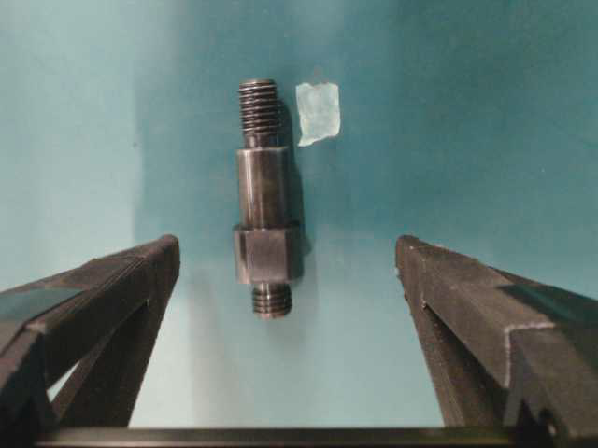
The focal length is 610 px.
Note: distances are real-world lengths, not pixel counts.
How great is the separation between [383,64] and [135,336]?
91mm

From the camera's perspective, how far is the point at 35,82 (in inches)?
6.28

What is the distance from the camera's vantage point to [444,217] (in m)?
0.17

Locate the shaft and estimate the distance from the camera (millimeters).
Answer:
(264, 199), 154 millimeters

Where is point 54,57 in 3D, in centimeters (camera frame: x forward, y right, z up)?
(15.8, -6.3, 4.6)

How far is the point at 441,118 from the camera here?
0.16 meters

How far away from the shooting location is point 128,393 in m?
0.13

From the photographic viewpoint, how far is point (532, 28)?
154mm

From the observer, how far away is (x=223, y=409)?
182mm

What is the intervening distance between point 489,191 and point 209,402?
10.1 centimetres

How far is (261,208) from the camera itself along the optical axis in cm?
15.4

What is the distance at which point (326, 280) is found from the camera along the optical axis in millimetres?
172

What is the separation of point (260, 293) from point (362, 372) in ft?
0.14

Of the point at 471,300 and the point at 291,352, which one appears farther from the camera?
the point at 291,352

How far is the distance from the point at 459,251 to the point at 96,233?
0.10m

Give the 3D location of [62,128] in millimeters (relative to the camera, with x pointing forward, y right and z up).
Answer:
(162, -62, 28)

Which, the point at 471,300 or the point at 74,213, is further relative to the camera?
the point at 74,213

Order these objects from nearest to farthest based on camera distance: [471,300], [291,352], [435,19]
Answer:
[471,300] → [435,19] → [291,352]
